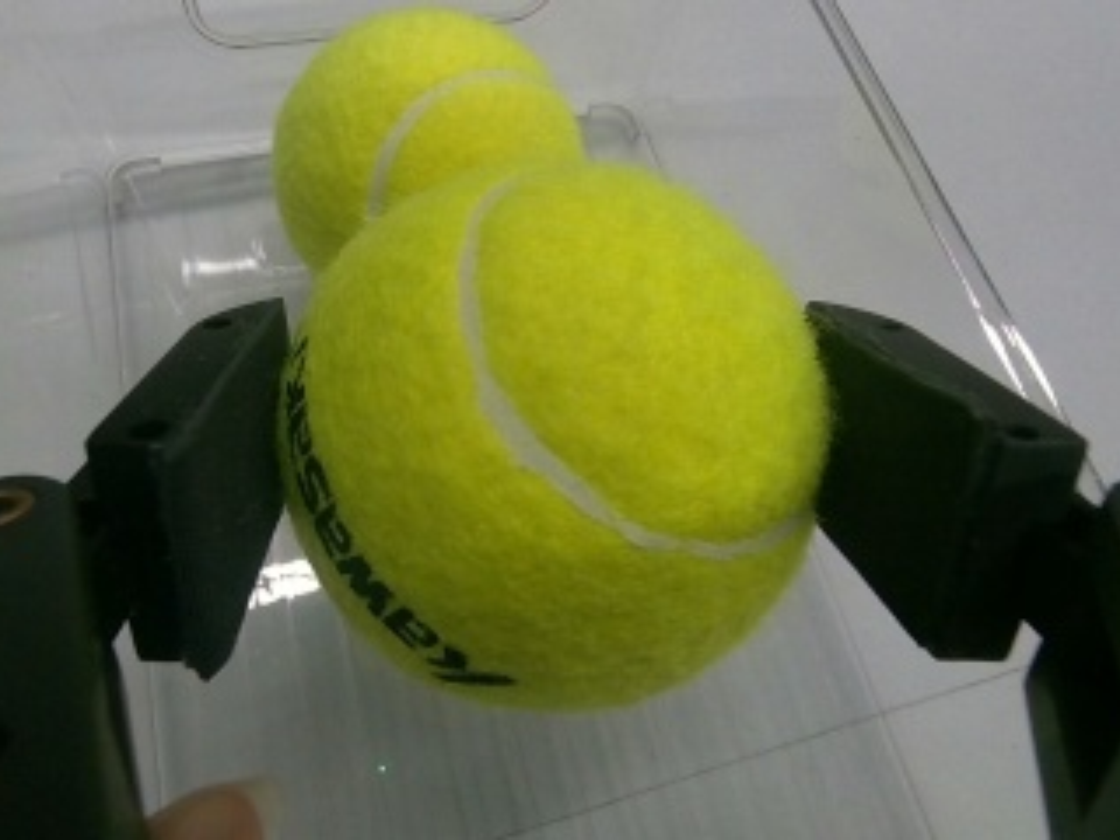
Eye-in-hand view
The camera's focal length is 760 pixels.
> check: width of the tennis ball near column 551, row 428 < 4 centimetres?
no
